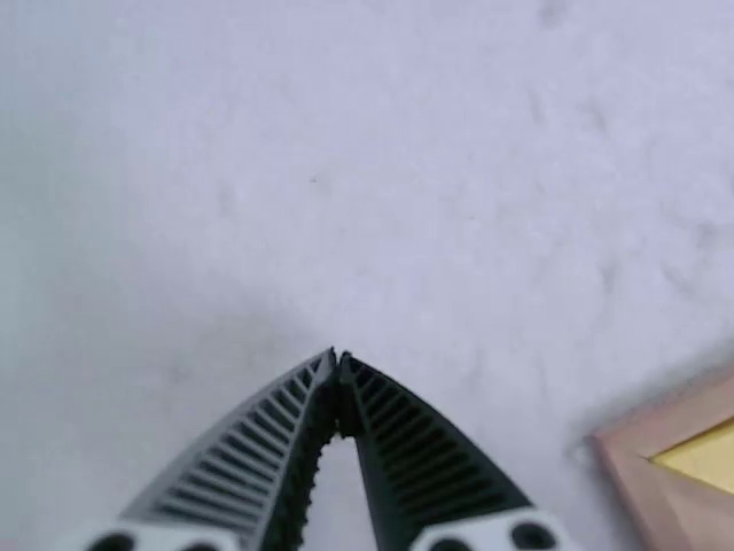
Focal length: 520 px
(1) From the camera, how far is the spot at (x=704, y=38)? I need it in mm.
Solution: 146 millimetres
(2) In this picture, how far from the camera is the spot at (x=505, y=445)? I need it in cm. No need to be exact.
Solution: 14 centimetres
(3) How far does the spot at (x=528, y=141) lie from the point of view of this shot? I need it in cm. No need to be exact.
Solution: 15 centimetres
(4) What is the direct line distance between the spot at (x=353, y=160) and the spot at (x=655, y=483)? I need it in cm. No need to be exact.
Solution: 12 centimetres
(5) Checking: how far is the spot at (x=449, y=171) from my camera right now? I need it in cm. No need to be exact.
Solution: 15 centimetres
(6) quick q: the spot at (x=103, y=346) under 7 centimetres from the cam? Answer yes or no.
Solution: no
